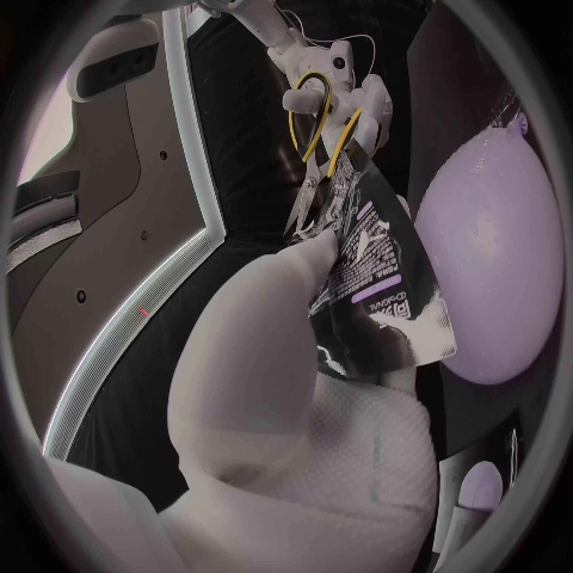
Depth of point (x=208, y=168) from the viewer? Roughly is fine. 51 in
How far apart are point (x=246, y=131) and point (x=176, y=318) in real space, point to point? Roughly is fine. 51 in
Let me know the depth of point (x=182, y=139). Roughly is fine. 39 in
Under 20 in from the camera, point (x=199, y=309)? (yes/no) No
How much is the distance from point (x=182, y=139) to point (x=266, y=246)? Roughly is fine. 44 in
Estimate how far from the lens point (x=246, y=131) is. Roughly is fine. 41 in
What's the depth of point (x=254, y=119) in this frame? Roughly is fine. 38 in
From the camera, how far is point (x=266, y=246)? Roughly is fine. 55 in
